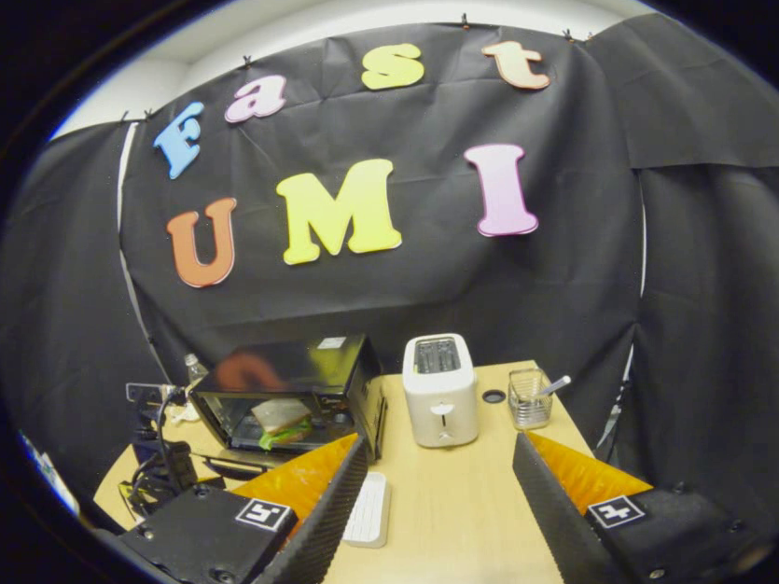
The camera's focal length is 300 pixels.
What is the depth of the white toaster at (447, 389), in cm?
49.9
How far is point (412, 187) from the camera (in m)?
0.750
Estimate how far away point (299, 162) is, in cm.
72.6
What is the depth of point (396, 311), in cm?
83.7
